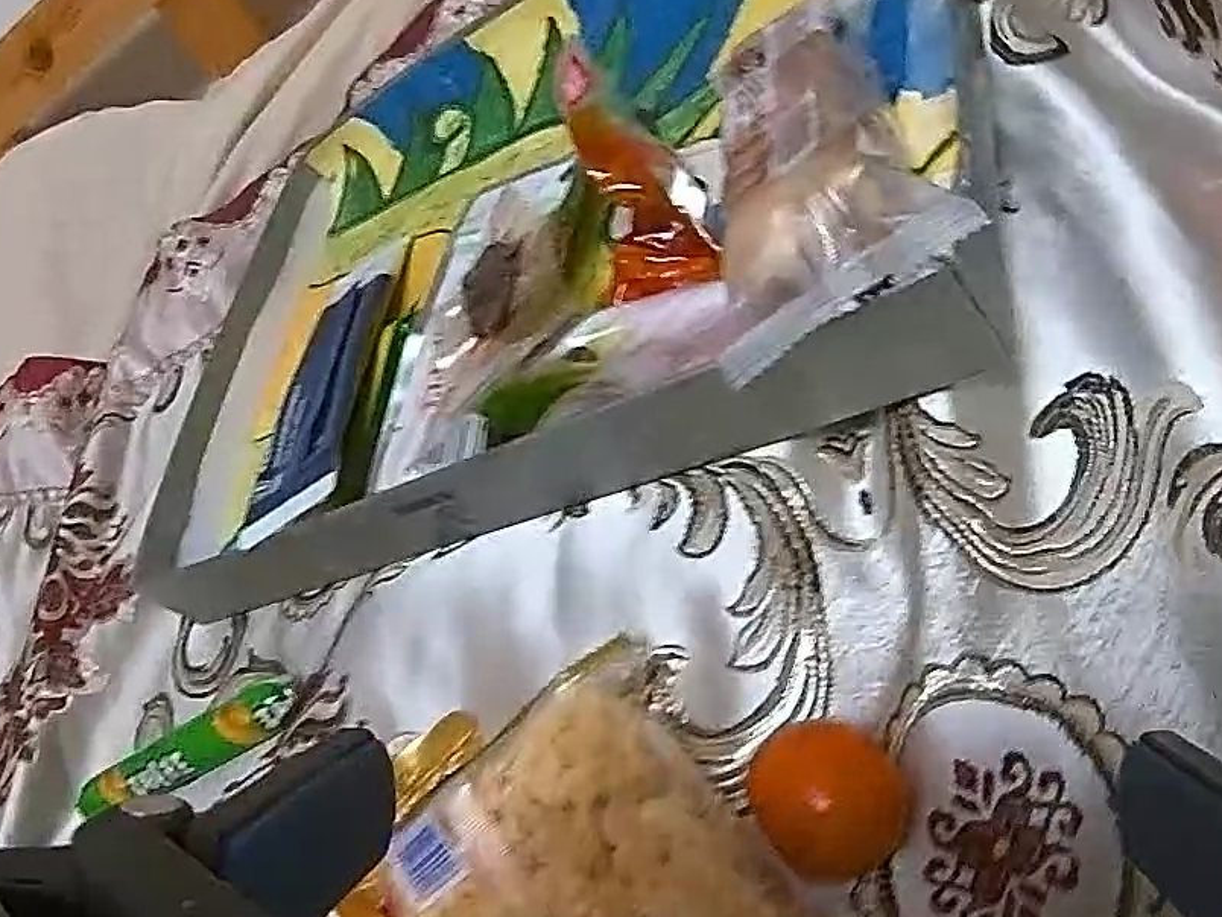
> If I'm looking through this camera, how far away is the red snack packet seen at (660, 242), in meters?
0.282 m
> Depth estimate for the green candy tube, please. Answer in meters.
0.333 m
